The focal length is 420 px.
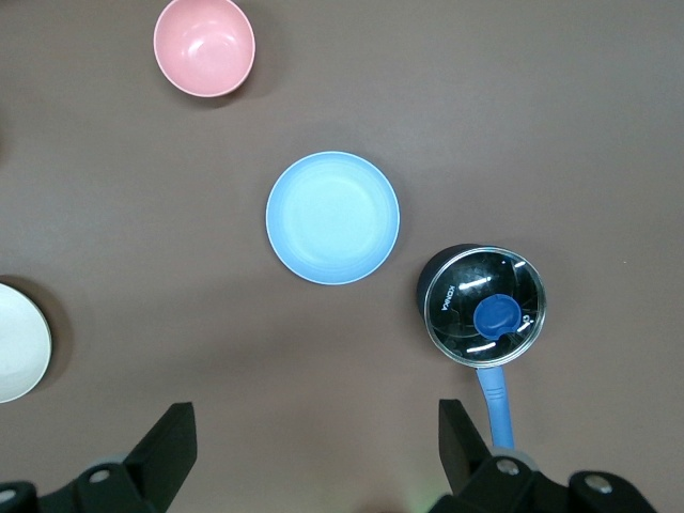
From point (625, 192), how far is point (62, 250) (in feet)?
2.895

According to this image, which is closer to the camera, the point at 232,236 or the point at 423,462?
the point at 232,236

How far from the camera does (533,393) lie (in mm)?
681

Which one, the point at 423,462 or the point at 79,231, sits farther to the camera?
the point at 423,462

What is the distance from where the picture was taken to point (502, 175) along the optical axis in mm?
633

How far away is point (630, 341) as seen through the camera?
669 millimetres

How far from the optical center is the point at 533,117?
2.037 feet

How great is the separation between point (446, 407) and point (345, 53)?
1.922 feet

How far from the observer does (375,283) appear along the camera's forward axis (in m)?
0.655

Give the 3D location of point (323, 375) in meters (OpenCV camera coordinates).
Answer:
(-0.035, 0.191, 0.671)

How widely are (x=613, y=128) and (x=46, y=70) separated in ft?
2.808

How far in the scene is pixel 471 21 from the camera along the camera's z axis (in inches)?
23.69

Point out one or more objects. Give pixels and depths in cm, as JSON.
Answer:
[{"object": "blue plate", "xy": [332, 218], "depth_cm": 64.0}]

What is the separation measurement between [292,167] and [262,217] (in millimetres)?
94

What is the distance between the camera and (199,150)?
0.625 meters

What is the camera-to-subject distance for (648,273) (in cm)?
65.4

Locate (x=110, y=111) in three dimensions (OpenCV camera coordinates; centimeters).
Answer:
(-35.2, -22.0, 61.6)
